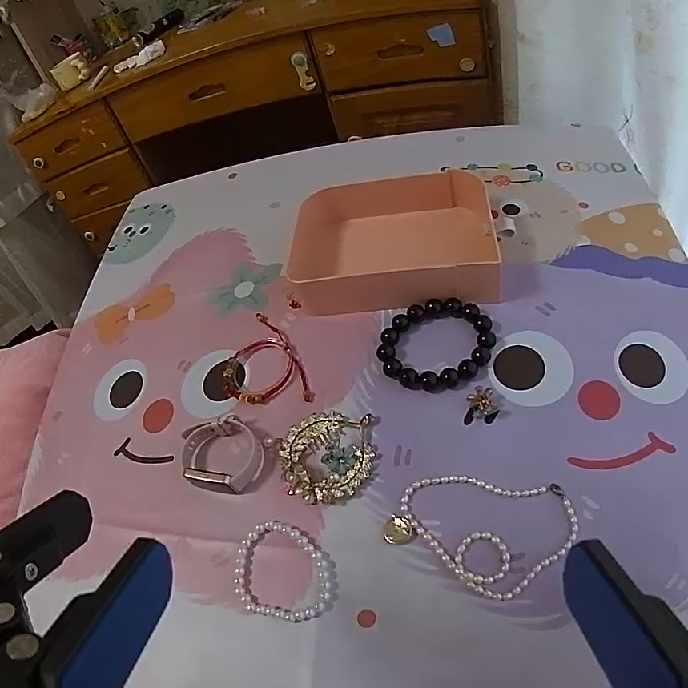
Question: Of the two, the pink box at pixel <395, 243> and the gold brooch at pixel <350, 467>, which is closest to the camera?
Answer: the gold brooch

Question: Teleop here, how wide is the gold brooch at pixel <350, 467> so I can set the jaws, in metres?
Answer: 0.073 m

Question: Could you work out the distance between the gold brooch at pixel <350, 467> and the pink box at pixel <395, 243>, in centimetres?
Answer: 22.5 cm

